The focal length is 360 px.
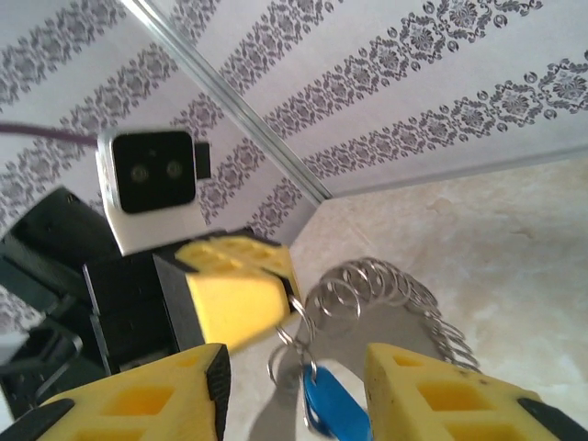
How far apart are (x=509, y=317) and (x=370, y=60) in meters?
0.395

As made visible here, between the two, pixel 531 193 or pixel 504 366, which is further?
pixel 531 193

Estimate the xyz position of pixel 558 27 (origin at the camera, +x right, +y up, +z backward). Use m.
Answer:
(0.270, 0.202, -0.367)

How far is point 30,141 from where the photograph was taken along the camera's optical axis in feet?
2.101

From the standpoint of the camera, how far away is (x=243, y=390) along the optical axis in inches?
22.59

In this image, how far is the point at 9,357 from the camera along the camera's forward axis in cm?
24.1

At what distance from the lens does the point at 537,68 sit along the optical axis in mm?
408

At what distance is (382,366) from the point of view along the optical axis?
0.251 feet

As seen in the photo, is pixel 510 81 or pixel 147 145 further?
pixel 510 81

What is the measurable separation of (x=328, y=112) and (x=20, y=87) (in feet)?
1.818

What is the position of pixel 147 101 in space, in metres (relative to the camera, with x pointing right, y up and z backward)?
(-0.303, 0.253, -0.741)

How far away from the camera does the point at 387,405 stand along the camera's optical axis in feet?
0.239

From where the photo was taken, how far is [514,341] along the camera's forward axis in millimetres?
326

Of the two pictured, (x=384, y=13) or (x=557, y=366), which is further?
(x=384, y=13)

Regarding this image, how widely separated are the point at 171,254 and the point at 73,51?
2.340 feet

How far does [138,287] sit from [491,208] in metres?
0.440

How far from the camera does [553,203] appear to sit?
398 millimetres
